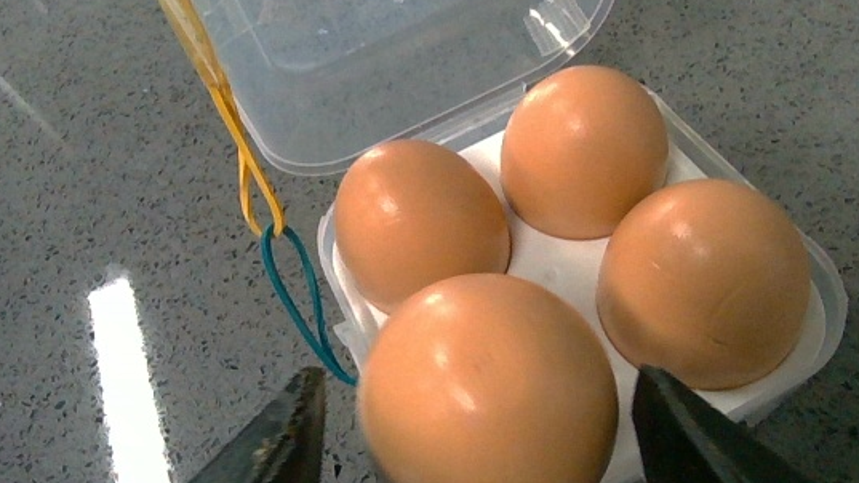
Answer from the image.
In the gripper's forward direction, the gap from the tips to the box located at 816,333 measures 25 millimetres.
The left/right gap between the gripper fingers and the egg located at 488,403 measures 2 millimetres to the right.
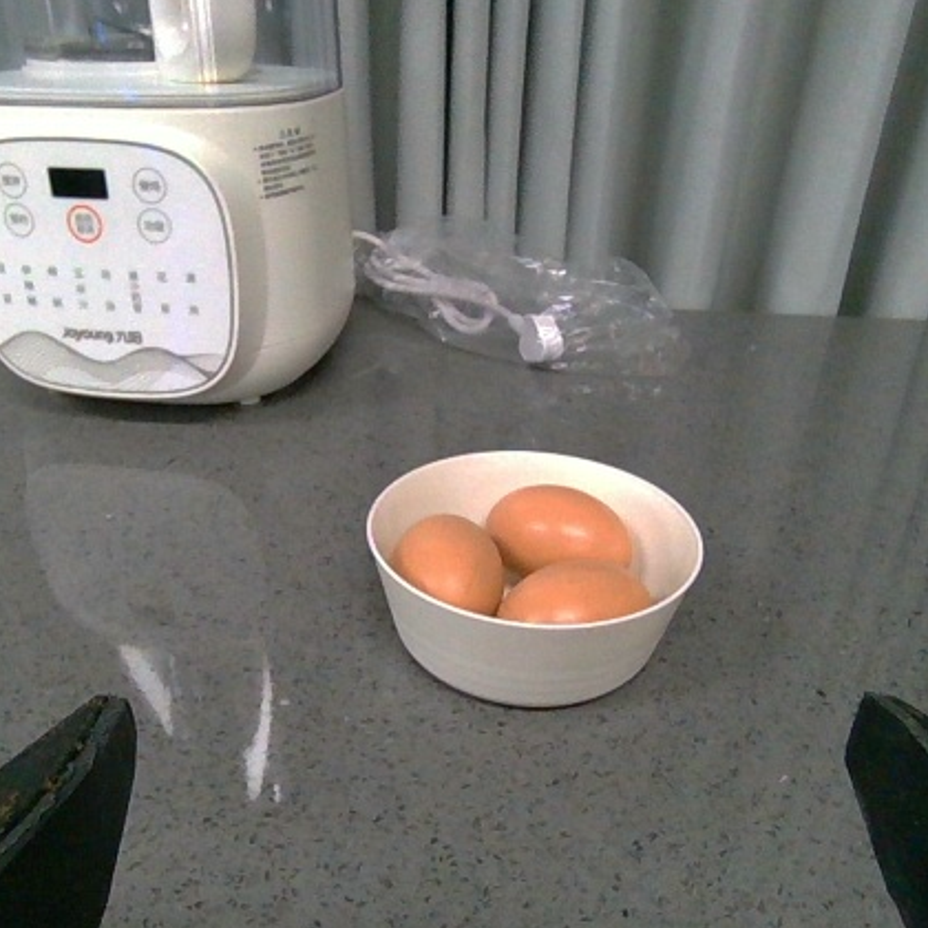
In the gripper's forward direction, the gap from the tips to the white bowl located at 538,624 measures 141 millimetres.
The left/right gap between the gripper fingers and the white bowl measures 32 millimetres to the right.
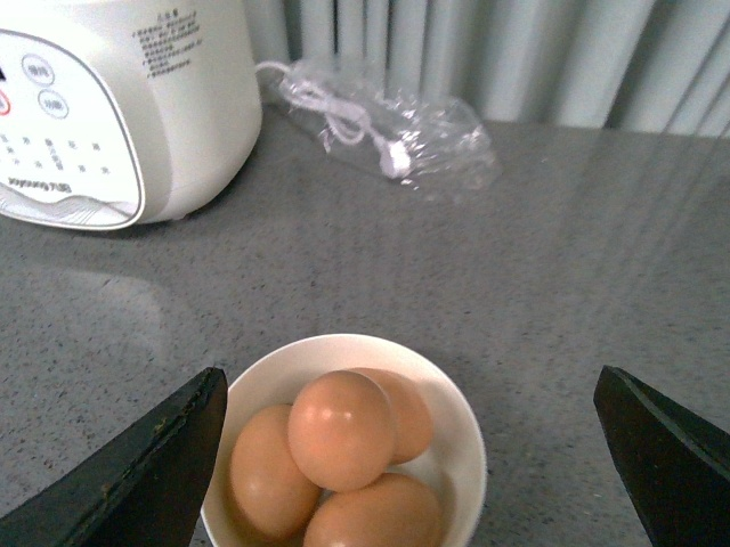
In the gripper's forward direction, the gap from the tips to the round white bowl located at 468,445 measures 56 millimetres.
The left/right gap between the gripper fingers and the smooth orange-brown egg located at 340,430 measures 17 millimetres to the left.
